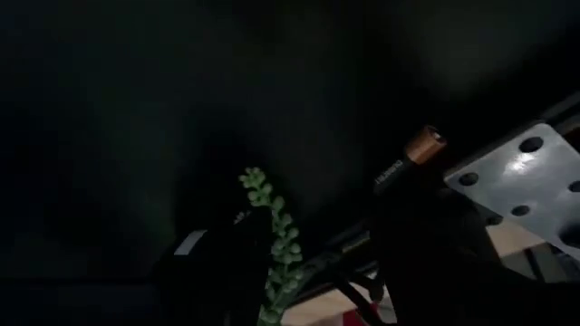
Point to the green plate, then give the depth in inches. Not visible
How far back from the lens is the copper-ended battery at (408, 158), in inches? Round it. Number only. 6
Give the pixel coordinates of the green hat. Not in this picture
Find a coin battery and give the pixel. No coin battery visible
